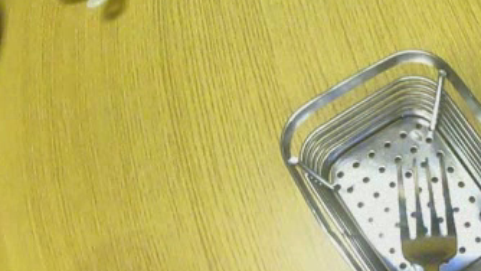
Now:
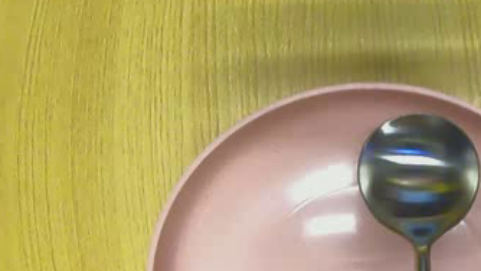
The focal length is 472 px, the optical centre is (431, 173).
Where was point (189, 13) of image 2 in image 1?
[37, 233]
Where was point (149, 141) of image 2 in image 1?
out of view
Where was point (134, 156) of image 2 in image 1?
out of view
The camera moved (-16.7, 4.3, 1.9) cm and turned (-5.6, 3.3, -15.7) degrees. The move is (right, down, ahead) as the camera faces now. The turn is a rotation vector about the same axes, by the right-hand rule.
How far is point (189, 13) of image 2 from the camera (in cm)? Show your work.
In image 1: (37, 233)
Lens distortion: too large to triangulate
Depth ≈ 21.3 cm
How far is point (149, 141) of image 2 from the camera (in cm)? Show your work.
In image 1: out of view, so can't triangulate
Depth ≈ 20.7 cm
